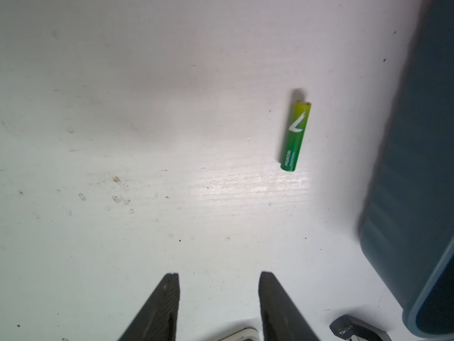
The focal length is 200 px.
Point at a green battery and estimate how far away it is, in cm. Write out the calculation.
Position in the image: (301, 107)
Edges: (285, 170), (303, 102)
Span in pixels = sqrt((303 - 285)^2 + (170 - 102)^2) = 70 px
True span: about 4.2 cm
Distance = focal length * true span / span in pixels = 200 * 4.2 / 70 = 12.0 cm
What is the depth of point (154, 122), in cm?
12.2
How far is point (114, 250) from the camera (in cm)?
16.3
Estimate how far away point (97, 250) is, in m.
0.161
